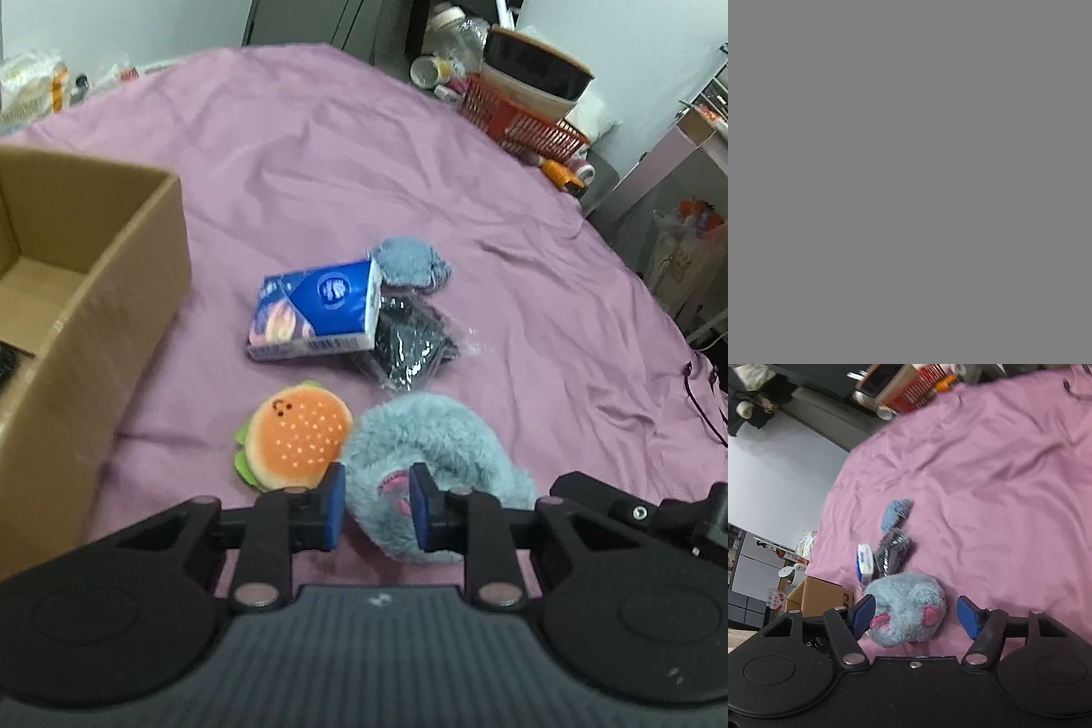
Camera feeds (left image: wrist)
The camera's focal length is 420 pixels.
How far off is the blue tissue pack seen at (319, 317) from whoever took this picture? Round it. 22 centimeters.
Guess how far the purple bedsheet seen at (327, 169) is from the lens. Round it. 35 centimeters.
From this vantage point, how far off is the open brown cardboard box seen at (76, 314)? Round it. 12 centimeters.
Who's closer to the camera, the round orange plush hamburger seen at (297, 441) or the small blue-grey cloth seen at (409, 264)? The round orange plush hamburger.
